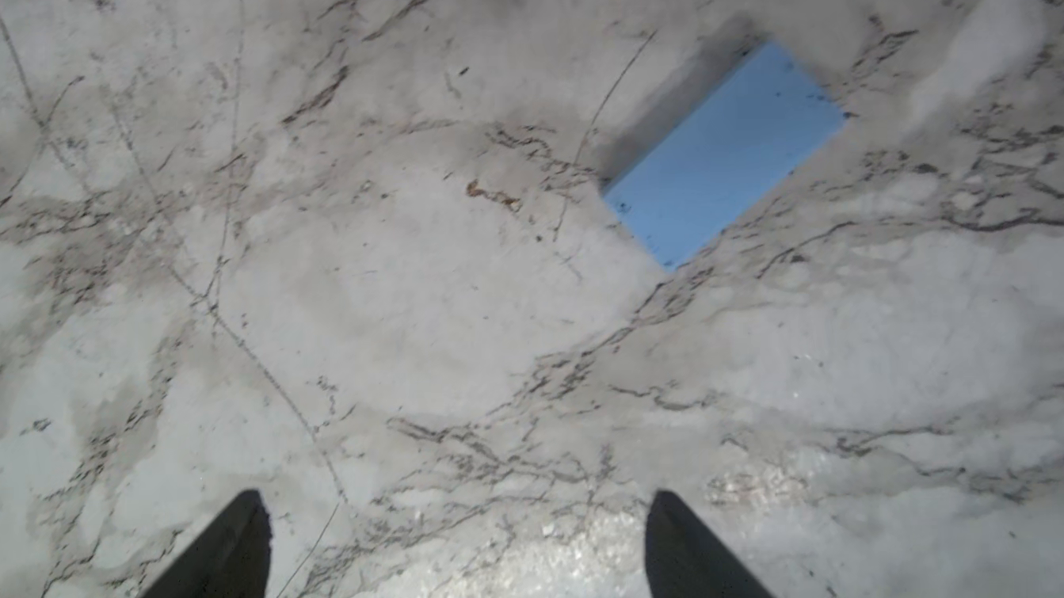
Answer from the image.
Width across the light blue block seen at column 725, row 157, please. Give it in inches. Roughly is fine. 1 in
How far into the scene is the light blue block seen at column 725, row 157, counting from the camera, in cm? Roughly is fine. 15 cm
